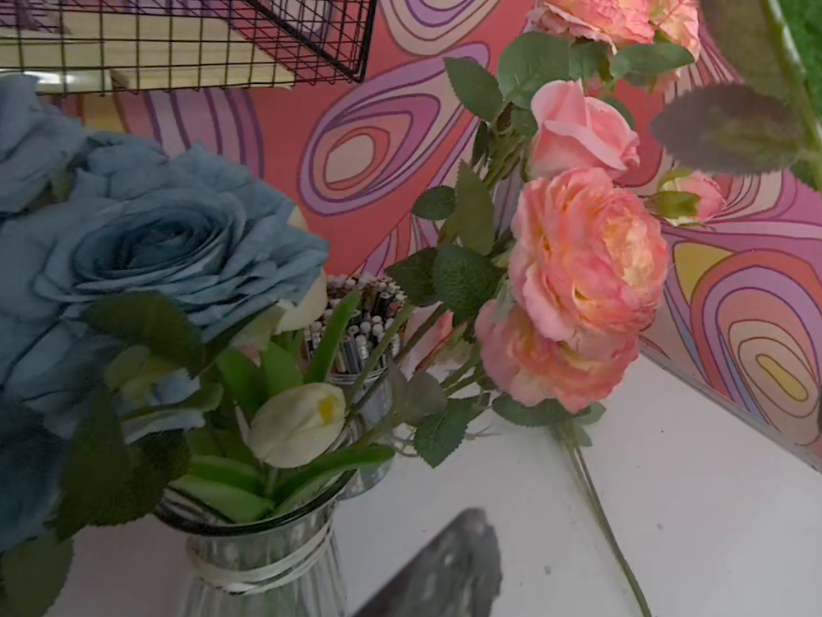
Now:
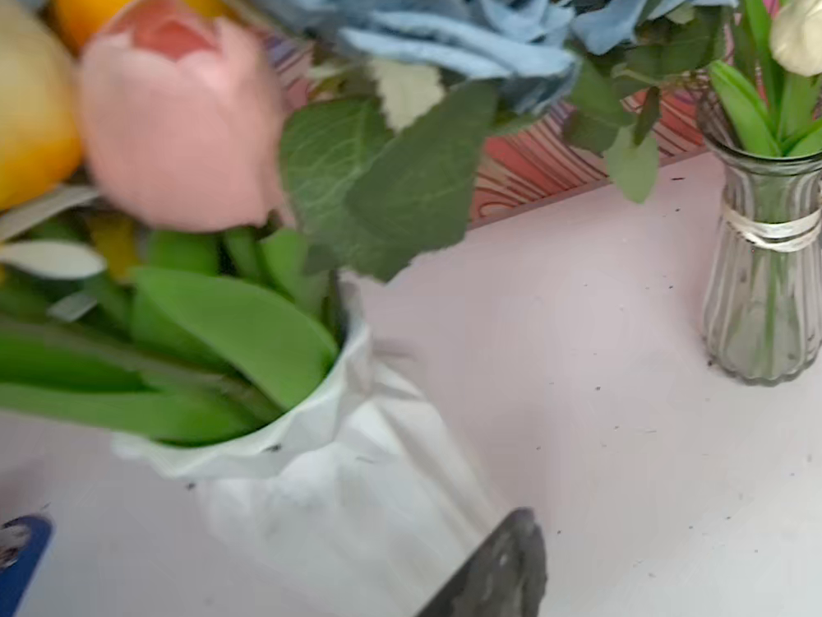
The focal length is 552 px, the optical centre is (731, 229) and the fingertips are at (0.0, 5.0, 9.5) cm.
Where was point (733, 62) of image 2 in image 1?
[205, 454]
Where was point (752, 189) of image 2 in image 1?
[236, 543]
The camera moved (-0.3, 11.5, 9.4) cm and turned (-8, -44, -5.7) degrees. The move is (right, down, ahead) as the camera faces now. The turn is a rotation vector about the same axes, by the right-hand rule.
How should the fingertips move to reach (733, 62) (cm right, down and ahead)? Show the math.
Match in image 1: (205, 454)
Lens distortion: small, but non-square pixels can throw off triangulation
Estimated depth ~ 28.6 cm
Right of the camera ~ 0.1 cm
Down from the camera ~ -8.1 cm
From the fingertips = (right, down, depth) - fingertips = (0.1, -8.1, 28.6) - (0.0, 5.0, 9.5) = (0.1, -13.1, 19.1) cm
Between the fingers? no
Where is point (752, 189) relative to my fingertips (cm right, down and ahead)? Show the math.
Match in image 1: (236, 543)
Lens distortion: small, but non-square pixels can throw off triangulation
Estimated depth ~ 32.6 cm
Right of the camera ~ 1.3 cm
Down from the camera ~ -2.2 cm
From the fingertips = (right, down, depth) - fingertips = (1.3, -2.2, 32.6) - (0.0, 5.0, 9.5) = (1.3, -7.2, 23.1) cm
Between the fingers? no
